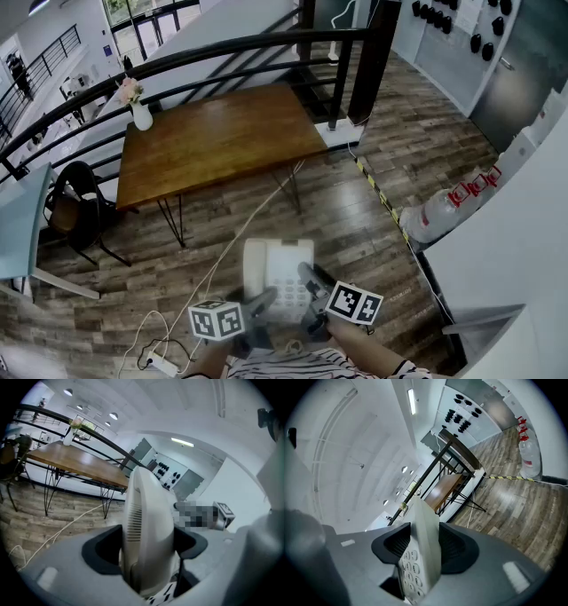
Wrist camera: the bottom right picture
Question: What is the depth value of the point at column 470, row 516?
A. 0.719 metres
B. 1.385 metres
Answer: B.

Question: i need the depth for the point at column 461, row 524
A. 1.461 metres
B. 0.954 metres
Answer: A.

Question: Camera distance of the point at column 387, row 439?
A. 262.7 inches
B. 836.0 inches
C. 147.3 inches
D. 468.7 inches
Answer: C.

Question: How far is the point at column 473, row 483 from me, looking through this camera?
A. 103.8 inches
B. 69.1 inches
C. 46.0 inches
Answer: B.

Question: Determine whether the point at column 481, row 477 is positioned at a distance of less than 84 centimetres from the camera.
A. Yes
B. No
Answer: B.

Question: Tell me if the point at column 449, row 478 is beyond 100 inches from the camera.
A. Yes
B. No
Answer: B.

